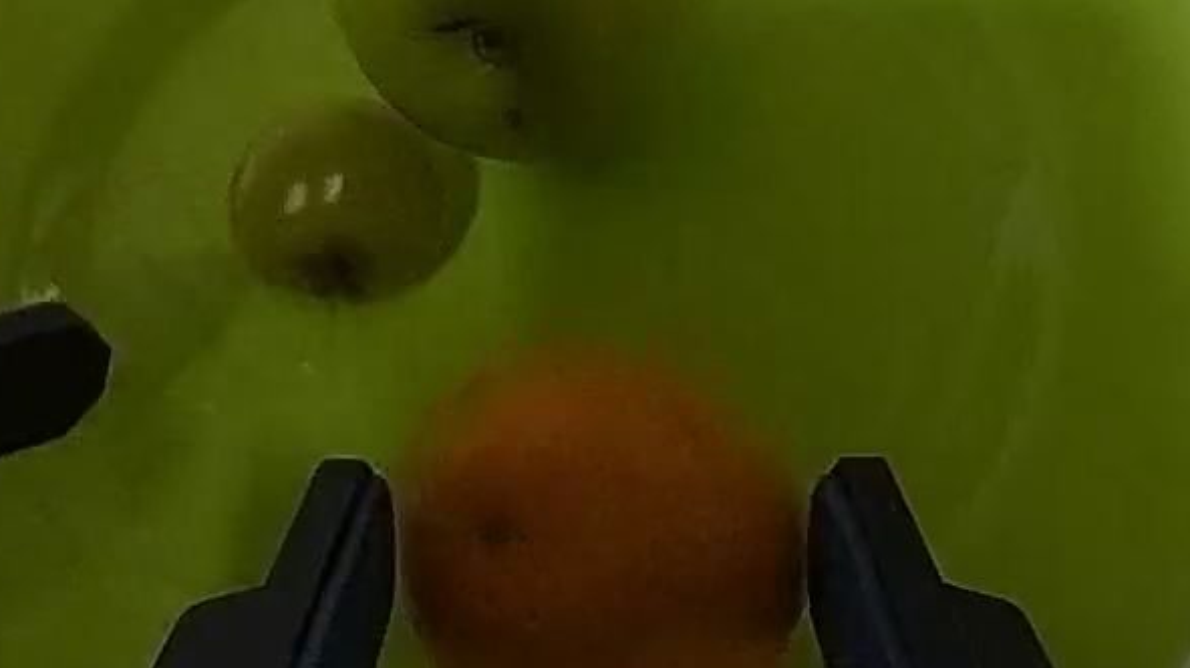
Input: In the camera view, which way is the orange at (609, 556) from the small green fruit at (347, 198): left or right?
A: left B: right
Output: B
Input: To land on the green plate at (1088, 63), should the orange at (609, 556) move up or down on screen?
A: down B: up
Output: B
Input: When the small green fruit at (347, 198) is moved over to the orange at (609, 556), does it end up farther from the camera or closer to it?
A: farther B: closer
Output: B
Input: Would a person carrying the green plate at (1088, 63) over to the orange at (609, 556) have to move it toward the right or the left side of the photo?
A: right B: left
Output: B
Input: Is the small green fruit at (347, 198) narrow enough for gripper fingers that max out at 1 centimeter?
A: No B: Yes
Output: A
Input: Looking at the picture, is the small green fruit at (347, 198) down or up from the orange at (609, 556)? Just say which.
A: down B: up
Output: B
